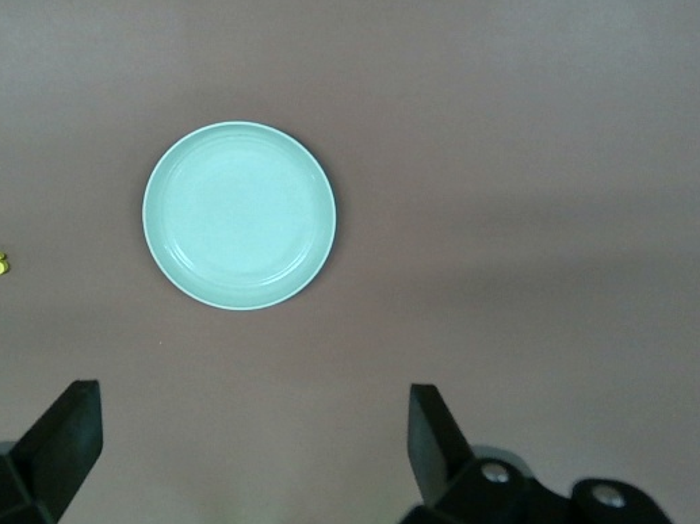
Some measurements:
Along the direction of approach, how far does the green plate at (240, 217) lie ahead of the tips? 0.397 metres
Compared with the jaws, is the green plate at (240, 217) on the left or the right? Left
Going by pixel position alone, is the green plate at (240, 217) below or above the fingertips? Above
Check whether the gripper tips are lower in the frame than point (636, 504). No
